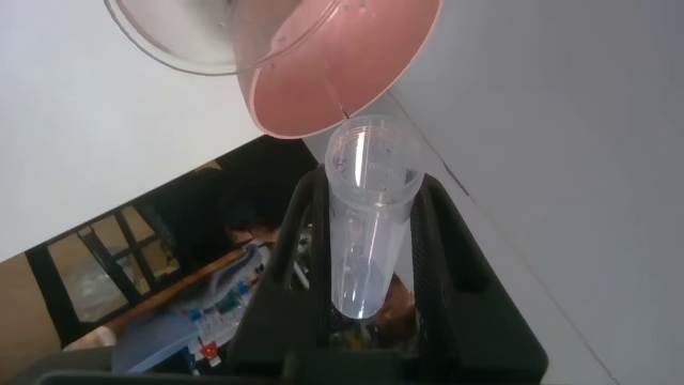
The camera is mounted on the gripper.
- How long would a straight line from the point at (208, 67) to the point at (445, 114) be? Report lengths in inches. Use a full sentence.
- The distance of the point at (208, 67) from the point at (445, 114) is about 9.8 inches.
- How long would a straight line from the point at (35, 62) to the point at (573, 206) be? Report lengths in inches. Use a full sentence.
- The distance of the point at (35, 62) from the point at (573, 206) is about 15.7 inches.
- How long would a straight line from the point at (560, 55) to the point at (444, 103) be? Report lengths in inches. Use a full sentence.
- The distance of the point at (560, 55) from the point at (444, 103) is about 5.4 inches.
